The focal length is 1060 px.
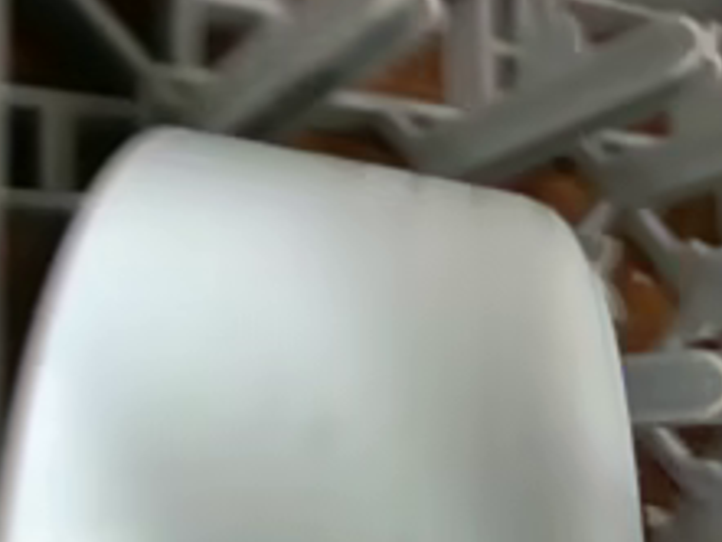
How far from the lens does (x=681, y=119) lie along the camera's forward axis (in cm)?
25.7

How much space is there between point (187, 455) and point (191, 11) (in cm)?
14.4

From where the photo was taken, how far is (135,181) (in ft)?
0.28

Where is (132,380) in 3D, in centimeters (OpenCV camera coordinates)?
(-1.7, 0.8, 8.0)

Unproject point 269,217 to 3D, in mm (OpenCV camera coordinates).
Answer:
(-7, -4, 88)

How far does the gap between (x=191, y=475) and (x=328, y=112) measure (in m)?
0.15

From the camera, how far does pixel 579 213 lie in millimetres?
253

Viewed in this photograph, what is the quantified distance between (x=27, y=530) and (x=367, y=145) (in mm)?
166

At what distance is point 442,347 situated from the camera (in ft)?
0.29

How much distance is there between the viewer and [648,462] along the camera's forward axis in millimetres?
254

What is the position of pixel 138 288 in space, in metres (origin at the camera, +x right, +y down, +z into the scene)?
(-0.017, 0.001, 0.083)

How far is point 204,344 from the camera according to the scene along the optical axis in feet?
0.27

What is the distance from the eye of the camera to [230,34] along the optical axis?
21.6 cm

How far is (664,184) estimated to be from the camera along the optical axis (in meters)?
0.25

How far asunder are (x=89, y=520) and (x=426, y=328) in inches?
1.19

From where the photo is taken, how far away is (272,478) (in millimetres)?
81

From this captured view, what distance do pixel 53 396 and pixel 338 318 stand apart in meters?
0.02

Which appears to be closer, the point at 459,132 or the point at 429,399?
the point at 429,399

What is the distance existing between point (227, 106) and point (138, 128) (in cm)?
1.7
